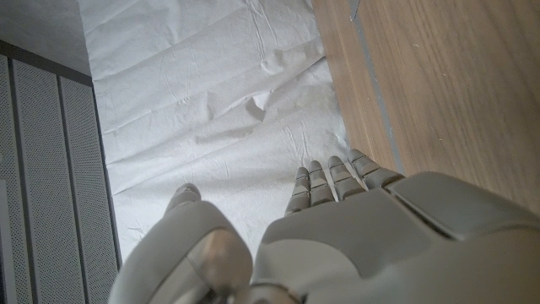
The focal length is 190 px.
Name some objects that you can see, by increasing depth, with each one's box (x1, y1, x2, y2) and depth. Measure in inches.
white crumpled sheet: [78, 0, 348, 258], 24.8 in
gray perforated panel: [61, 78, 117, 303], 46.0 in

